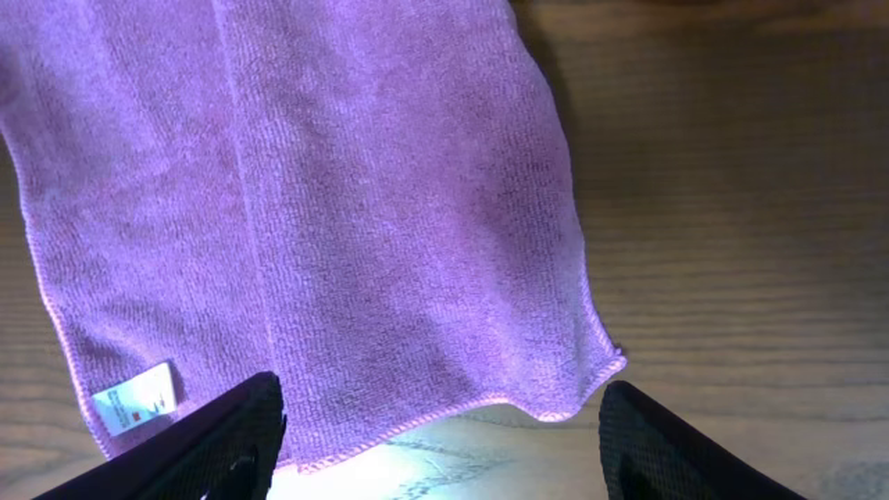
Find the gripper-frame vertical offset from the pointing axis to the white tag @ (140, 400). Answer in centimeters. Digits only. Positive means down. 7.4
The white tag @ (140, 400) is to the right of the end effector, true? no
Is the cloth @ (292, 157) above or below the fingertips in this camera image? above
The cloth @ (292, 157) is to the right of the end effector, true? no
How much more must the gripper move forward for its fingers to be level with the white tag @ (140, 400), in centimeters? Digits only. 8.0
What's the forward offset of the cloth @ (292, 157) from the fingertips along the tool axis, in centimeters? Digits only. 10.9
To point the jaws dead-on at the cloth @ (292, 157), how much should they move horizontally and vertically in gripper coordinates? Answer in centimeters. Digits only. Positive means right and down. (-6.1, -2.9)
